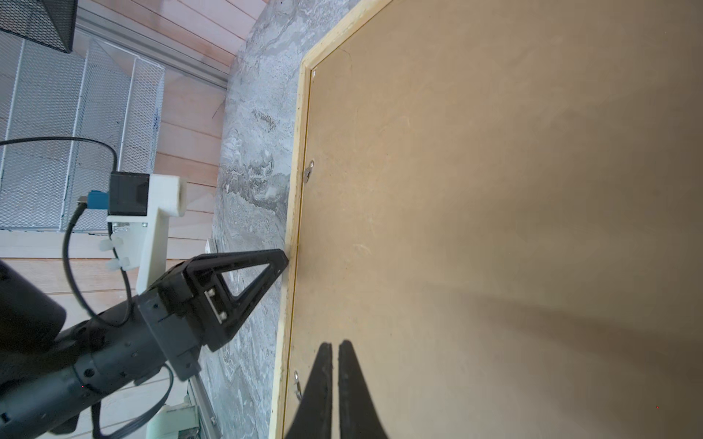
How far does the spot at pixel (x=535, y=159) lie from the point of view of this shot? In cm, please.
11 cm
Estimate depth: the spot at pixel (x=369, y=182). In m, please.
0.19 m
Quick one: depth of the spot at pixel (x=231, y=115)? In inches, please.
22 in
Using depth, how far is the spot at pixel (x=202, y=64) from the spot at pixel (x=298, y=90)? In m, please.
0.46 m
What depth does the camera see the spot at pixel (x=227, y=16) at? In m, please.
0.48 m
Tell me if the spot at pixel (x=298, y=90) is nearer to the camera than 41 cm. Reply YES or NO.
YES
